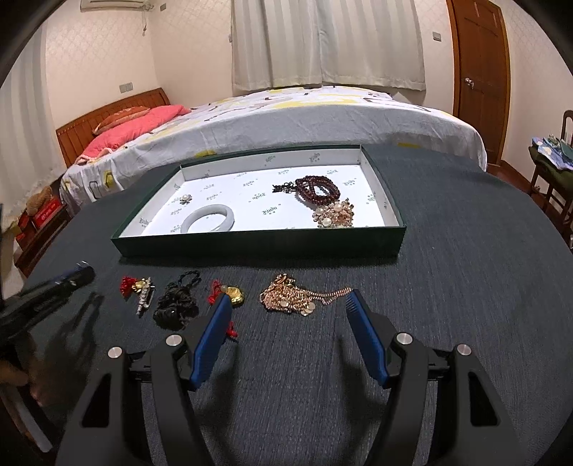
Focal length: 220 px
Looking through the camera, point (292, 62) is about 136.8 cm away.
As for point (397, 150) and point (386, 390), the farther away is point (397, 150).
As far as I can tell, point (289, 60) is 135.6 cm from the camera.
In this image, the depth of point (269, 90) is roughly 158.5 cm.
Point (128, 325) sits 15.8 cm from the camera.
